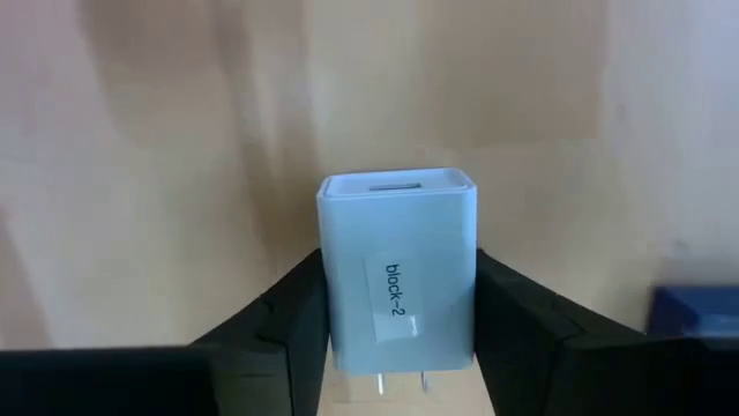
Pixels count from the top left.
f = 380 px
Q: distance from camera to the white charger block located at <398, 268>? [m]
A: Around 0.088 metres.
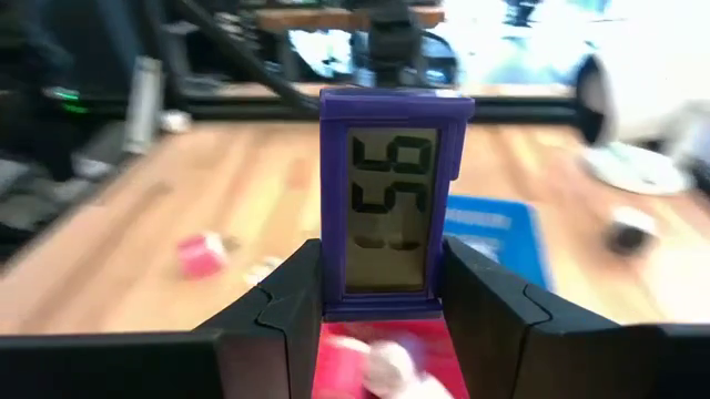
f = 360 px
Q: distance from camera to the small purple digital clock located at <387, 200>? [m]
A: Around 0.090 metres.
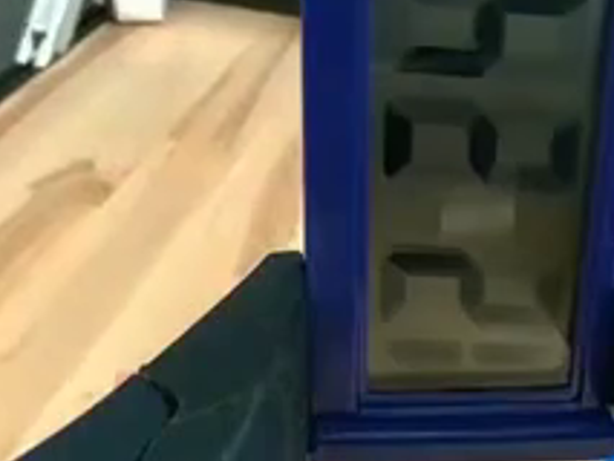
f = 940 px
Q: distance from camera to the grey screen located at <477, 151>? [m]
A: Around 0.089 metres.
